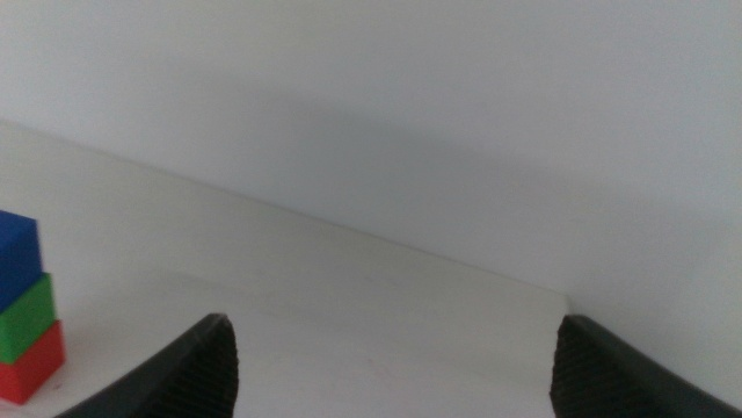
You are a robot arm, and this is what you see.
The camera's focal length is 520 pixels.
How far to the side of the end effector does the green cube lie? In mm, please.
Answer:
left by 261 mm
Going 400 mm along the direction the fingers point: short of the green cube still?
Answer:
no
